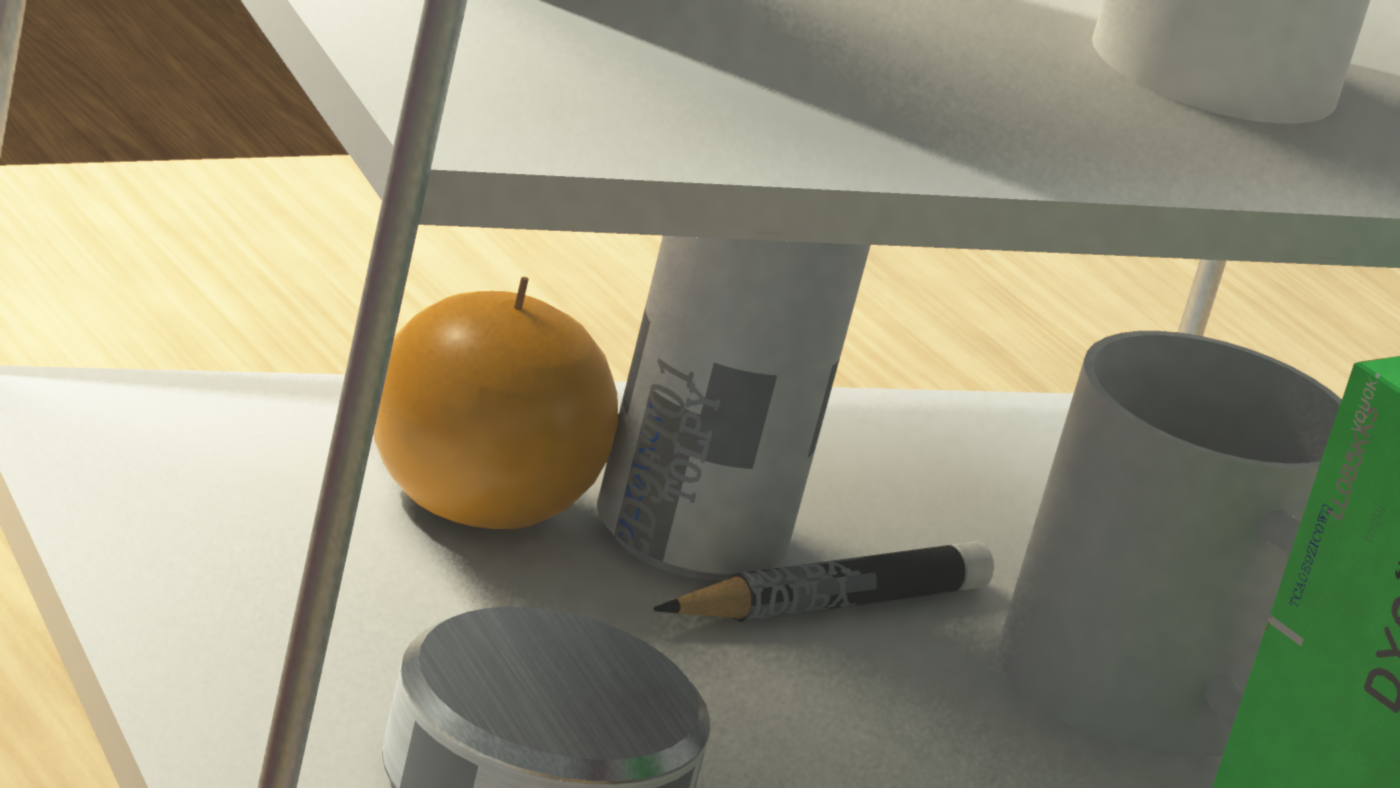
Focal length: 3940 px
The depth at the jar at (727, 400) is 117.0 centimetres.
Checking the surface at (283, 723) against the marker at (840, 583), the one with less depth is the surface at (283, 723).
The image puts the can at (541, 707) at a depth of 104.3 centimetres.
The mug at (1164, 538) lies at roughly 114.2 centimetres from the camera.
Along the camera's viewing axis, the surface at (659, 461) is 118.5 centimetres out.
From the viewpoint of this photo, the surface at (1217, 423) is 121.4 centimetres away.
